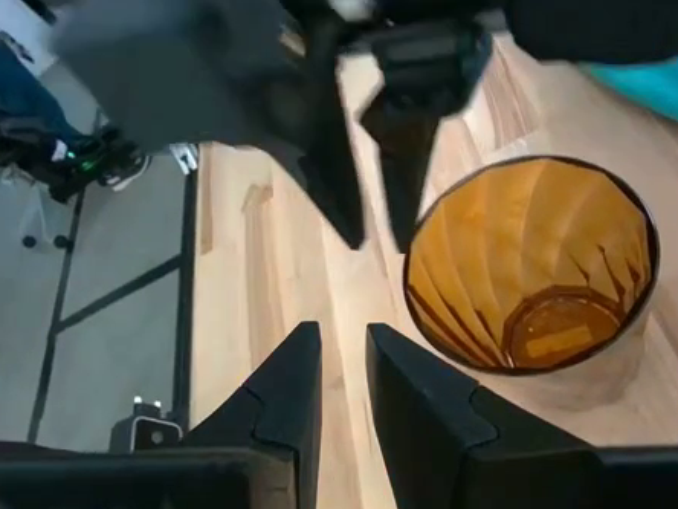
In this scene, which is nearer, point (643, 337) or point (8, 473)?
point (8, 473)

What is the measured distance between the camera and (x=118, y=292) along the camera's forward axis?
6.745 feet

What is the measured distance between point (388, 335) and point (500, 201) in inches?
5.53

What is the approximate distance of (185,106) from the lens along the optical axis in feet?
0.337

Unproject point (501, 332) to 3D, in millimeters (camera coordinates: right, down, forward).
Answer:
(90, 44, 284)

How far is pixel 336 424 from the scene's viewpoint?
32.2cm

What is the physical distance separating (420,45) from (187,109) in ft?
0.236

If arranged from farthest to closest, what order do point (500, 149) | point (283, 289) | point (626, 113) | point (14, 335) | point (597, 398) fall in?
point (14, 335), point (283, 289), point (500, 149), point (626, 113), point (597, 398)

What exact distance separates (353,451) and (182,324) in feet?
0.699

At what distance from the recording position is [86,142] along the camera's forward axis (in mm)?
685

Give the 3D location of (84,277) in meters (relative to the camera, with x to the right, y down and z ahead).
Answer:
(-1.198, 0.108, 2.271)

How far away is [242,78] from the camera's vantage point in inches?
3.74

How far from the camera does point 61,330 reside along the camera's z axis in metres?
2.170

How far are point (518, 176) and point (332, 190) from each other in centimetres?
7.9

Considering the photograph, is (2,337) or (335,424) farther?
(2,337)

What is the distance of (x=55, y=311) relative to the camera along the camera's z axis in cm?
228.5

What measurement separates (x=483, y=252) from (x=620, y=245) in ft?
0.189

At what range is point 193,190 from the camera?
1.755 feet

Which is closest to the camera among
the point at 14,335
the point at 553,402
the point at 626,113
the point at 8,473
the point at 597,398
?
the point at 8,473

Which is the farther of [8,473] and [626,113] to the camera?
[626,113]

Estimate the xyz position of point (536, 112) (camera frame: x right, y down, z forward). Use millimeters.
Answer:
(135, -97, 351)

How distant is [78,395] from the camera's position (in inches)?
74.38

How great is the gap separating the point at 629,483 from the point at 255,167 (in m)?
0.478
